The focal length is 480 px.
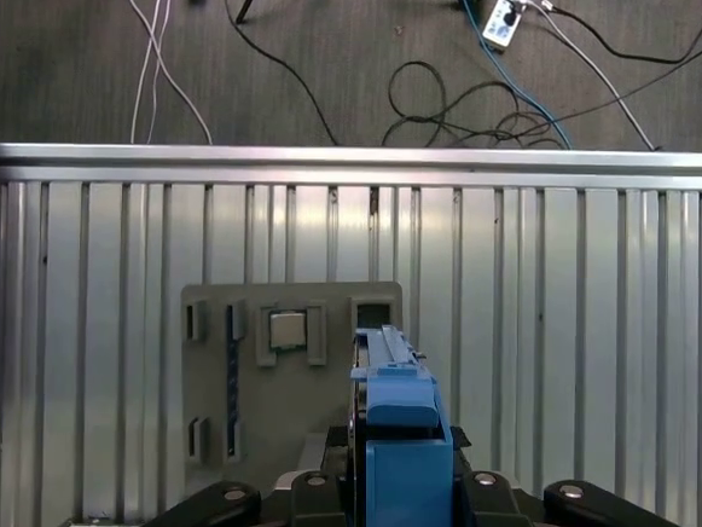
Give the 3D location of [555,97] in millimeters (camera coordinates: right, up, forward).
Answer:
(567, 462, 1313)

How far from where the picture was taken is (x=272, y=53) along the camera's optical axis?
4.358 ft

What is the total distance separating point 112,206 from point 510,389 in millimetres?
422

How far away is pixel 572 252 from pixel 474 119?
95.1 centimetres

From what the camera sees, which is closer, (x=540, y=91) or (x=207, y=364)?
(x=207, y=364)

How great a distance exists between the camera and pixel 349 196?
462 millimetres

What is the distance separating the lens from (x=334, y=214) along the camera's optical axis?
466 millimetres

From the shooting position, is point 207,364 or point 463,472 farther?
point 207,364

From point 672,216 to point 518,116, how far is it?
944 mm

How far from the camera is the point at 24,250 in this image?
0.467 m

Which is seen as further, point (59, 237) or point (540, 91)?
point (540, 91)

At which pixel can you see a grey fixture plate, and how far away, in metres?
[290,381], 0.450 metres

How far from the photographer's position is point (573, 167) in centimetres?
45.7

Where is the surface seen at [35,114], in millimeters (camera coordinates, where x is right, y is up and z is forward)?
(-879, 416, 1342)

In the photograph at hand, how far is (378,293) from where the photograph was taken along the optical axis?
450mm

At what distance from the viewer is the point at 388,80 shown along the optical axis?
4.334 feet

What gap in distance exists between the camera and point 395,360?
0.507 feet

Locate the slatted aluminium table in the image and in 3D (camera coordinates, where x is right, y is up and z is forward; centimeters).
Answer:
[582, 330], at (22.4, -6.5, 45.7)

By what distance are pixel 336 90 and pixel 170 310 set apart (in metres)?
1.016

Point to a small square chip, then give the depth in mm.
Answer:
[288, 330], 442 mm
